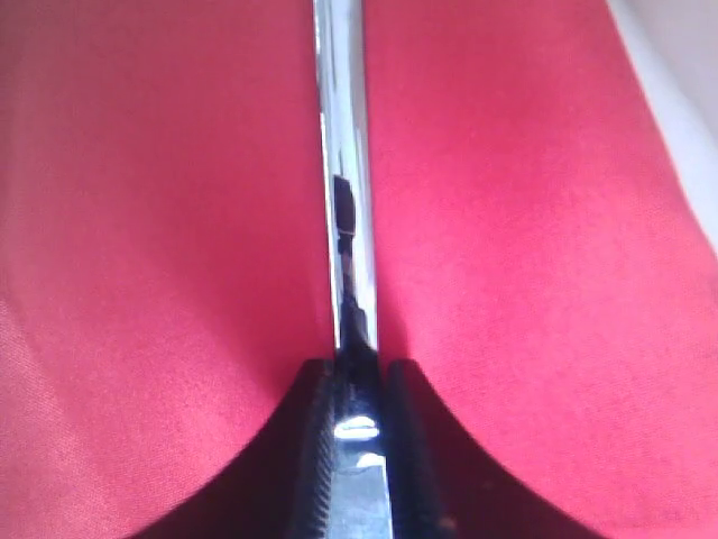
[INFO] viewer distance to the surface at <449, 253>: 112 millimetres
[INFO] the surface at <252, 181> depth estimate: 112 millimetres
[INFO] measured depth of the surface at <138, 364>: 118 millimetres
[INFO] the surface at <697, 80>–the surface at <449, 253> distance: 56 millimetres
